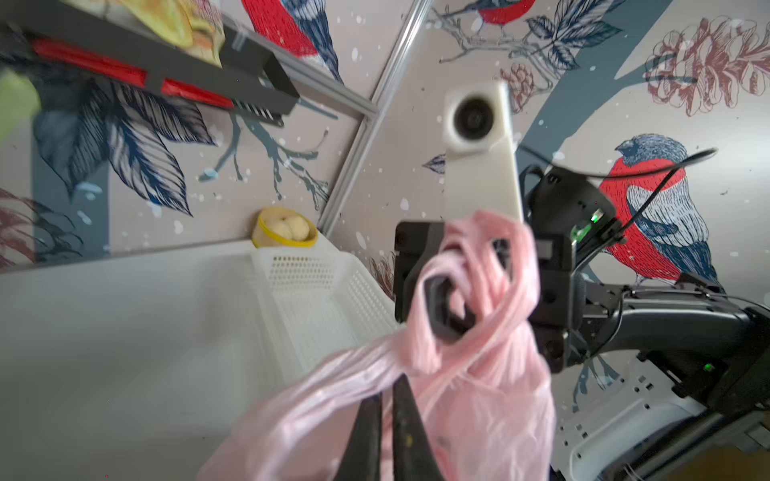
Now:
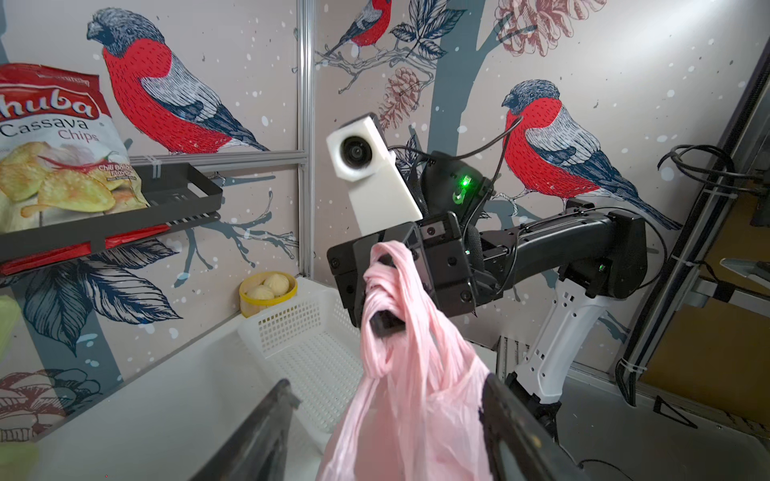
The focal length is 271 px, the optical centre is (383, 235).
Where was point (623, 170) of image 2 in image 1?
[721, 274]
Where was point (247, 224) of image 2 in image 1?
[292, 152]
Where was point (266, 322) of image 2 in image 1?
[281, 261]
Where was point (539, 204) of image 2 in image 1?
[606, 269]
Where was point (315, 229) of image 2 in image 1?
[352, 191]
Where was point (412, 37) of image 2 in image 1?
[547, 36]
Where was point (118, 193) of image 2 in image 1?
[199, 35]
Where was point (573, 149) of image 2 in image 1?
[674, 228]
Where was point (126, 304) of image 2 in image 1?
[144, 172]
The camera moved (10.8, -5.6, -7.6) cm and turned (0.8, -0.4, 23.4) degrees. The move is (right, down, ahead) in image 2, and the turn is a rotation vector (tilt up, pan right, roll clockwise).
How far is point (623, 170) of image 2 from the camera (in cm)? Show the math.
Match in image 1: (721, 274)
Lens distortion: small
Without the rotation = (721, 274) rotated by (-0.8, 0.4, -23.4) degrees = (714, 139)
Shift in x = 714 − 623 = 91 px
Pixels from centre = 714 − 383 = 331 px
Depth = (focal length × move right − pixels from centre × move ahead) ÷ shift = (271 × 10.8 − 331 × (-7.6)) ÷ 91 = (2926.8 − (-2515.6)) ÷ 91 = 5442.4 ÷ 91 = 59.8 cm
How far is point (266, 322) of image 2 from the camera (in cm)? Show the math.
Match in image 1: (281, 261)
Lens distortion: small
Without the rotation = (281, 261) rotated by (-0.8, 0.4, -23.4) degrees = (302, 303)
Shift in x = 302 − 266 = 36 px
Pixels from centre = 302 − 383 = -81 px
Depth = (focal length × move right − pixels from centre × move ahead) ÷ shift = (271 × 10.8 − (-81) × (-7.6)) ÷ 36 = (2926.8 − 615.6) ÷ 36 = 2311.2 ÷ 36 = 64.2 cm
